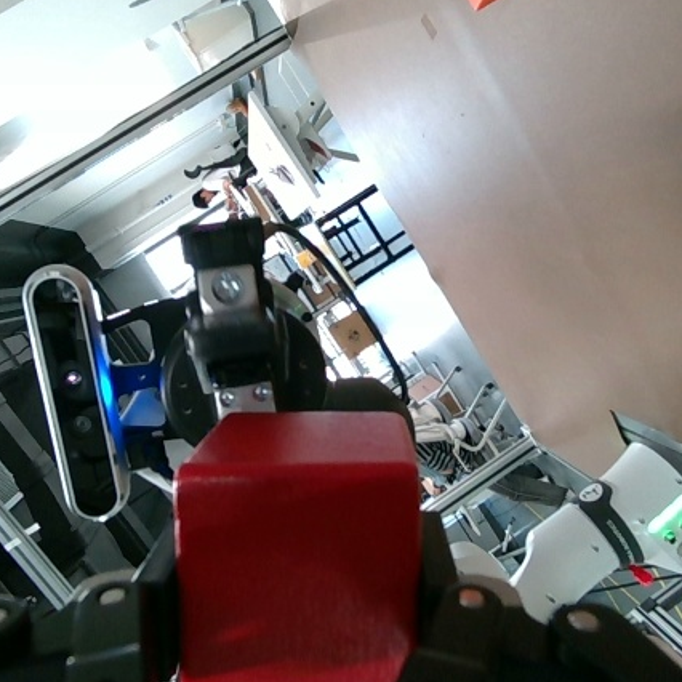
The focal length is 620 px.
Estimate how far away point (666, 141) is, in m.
0.522
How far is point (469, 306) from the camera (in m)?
1.393
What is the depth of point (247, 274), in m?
0.220
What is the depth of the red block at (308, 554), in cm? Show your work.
True span ≈ 4.9 cm
Endpoints: (179, 557), (420, 553)
Apparent span = √((420 - 179)² + (557 - 553)²) = 241 px
Depth = focal length · true span / apparent span = 620 · 4.9 / 241 = 12.6 cm
